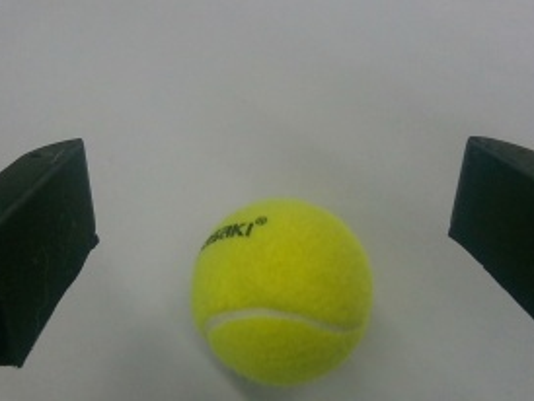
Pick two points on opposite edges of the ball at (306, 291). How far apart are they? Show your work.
Actual size: about 6.1 cm
Edges: (191, 291), (371, 291)
Size in pixels = 371 - 191 = 180 px
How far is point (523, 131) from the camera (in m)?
0.205
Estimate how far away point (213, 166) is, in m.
0.224
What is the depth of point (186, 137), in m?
0.235
